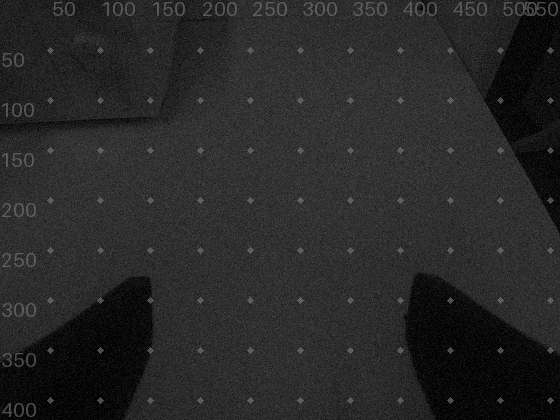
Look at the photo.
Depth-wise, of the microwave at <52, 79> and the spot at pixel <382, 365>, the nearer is the spot at pixel <382, 365>.
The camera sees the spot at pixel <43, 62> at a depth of 45 cm.
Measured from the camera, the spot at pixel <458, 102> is 55 cm away.
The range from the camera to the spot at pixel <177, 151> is 50 cm.
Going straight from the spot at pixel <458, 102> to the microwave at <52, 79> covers 47 cm.
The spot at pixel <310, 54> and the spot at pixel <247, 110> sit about 15 cm from each other.
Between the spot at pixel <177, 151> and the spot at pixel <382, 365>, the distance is 31 cm.
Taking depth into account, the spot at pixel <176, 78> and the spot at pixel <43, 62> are 17 cm apart.
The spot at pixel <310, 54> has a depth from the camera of 62 cm.
